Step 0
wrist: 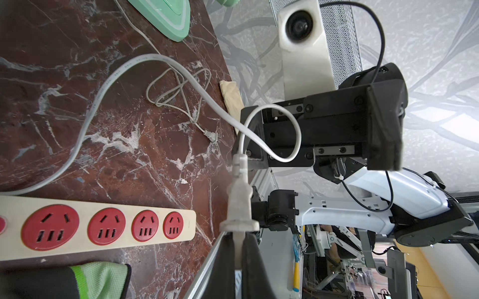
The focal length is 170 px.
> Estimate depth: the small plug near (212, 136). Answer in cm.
43.3
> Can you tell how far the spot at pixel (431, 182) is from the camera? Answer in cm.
30.1
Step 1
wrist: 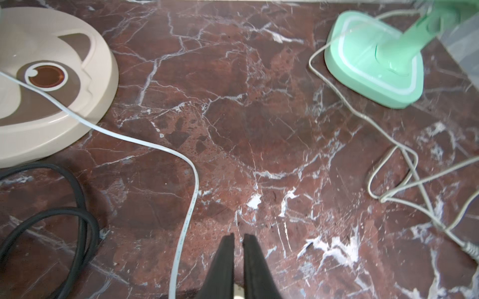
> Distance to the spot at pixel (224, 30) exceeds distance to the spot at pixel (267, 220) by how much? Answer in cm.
9.9
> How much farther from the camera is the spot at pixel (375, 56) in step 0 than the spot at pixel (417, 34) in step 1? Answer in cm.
24.7
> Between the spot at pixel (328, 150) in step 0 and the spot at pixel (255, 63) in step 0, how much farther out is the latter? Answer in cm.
48.1
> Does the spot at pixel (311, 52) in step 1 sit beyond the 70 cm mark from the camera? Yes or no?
No.
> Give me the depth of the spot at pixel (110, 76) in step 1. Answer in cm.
22.2
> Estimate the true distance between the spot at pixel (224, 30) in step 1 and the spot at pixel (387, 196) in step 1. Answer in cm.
37.0
